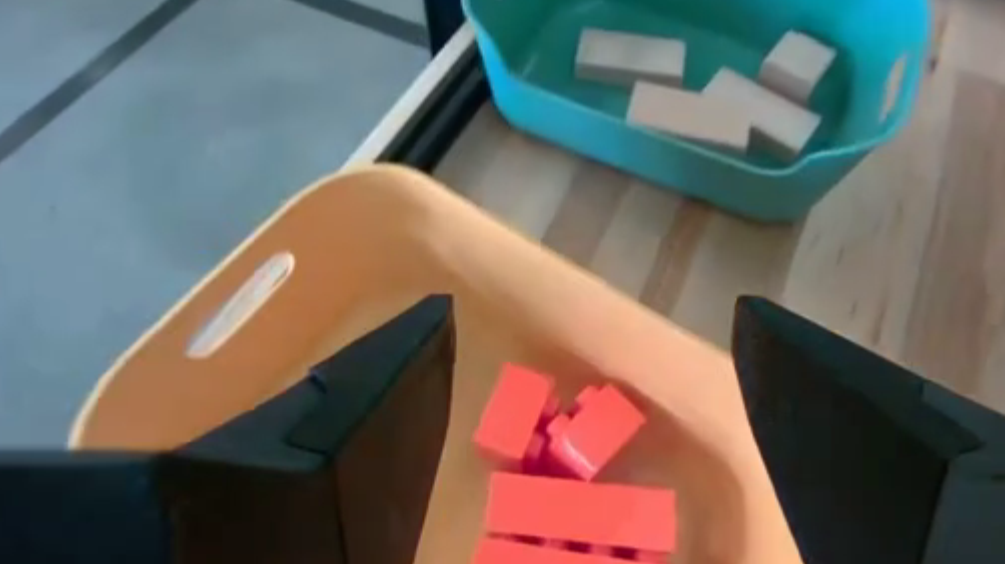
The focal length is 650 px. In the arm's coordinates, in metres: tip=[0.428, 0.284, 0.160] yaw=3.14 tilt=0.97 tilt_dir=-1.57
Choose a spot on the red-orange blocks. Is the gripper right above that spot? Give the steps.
Red-orange blocks: pixel (573, 463)
Spot straight below the gripper: (583, 509)
Error right in the image ≈ -0.003 m
Error up in the image ≈ 0.015 m
Image right, in the arm's axes = (cos(yaw), sin(yaw)) = (cos(3.14), sin(3.14)) = (-1.000, 0.002)
Image up, in the arm's axes = (-sin(yaw), cos(yaw)) = (-0.002, -1.000)
Move = error right × image right + error up × image up = -0.003 × (-1.000, 0.002) + 0.015 × (-0.002, -1.000) = (0.003, -0.015) m
Target = tip + move = (0.428, 0.284) + (0.003, -0.015) = (0.431, 0.269) m
Length of the move = √(0.003² + (-0.015)²) = 0.015 m
Lined up (within 0.02 m)? 0.015 < 0.02, so yes
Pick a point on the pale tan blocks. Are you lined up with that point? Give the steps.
Pale tan blocks: pixel (691, 115)
Spot straight below the gripper: (583, 509)
Error right in the image ≈ 0.060 m
Error up in the image ≈ 0.182 m
Image right, in the arm's axes = (cos(yaw), sin(yaw)) = (cos(3.14), sin(3.14)) = (-1.000, 0.002)
Image up, in the arm's axes = (-sin(yaw), cos(yaw)) = (-0.002, -1.000)
Move = error right × image right + error up × image up = 0.060 × (-1.000, 0.002) + 0.182 × (-0.002, -1.000) = (-0.060, -0.182) m
Target = tip + move = (0.428, 0.284) + (-0.060, -0.182) = (0.368, 0.102) m
Length of the move = √((-0.060)² + (-0.182)²) = 0.192 m
Lined up (within 0.02 m)? 0.192 ≥ 0.02, so no
